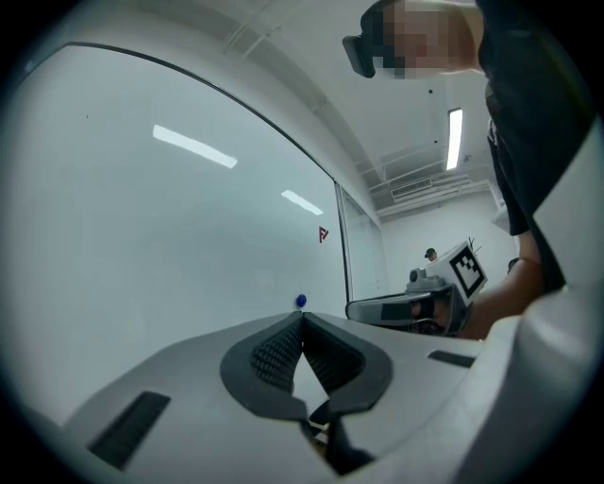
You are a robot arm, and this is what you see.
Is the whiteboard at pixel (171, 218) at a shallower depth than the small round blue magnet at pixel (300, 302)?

yes

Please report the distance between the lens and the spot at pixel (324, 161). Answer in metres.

~1.586 metres

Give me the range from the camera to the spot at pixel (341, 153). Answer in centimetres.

~217.5 centimetres

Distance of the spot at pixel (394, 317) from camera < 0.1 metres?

no

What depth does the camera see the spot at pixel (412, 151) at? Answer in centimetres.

~211.1 centimetres

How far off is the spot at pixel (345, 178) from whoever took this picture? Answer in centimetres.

~201.7 centimetres

